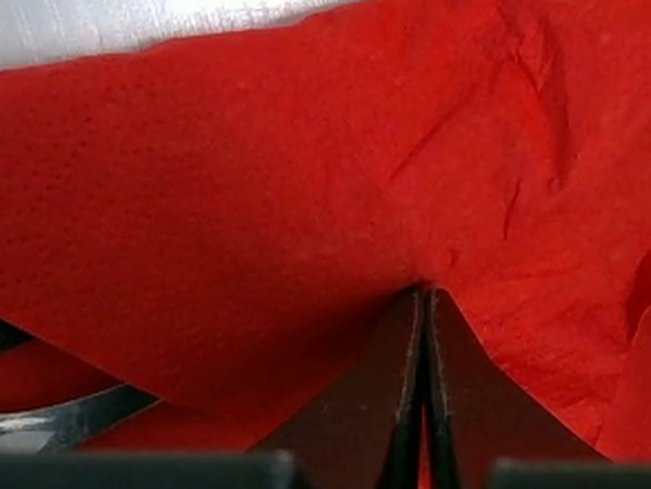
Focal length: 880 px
Question: Estimate the true distance between pixel (634, 392) and pixel (325, 96). [centimeters] No need to be exact. Number only.
Answer: 9

Question: Compute the depth of pixel (572, 212) in camera coordinates. [centimeters] No need to be exact. Number only.
Answer: 15

Question: i need the depth for the napkin located at (392, 165)
[centimeters] No need to be exact. Number only.
Answer: 13

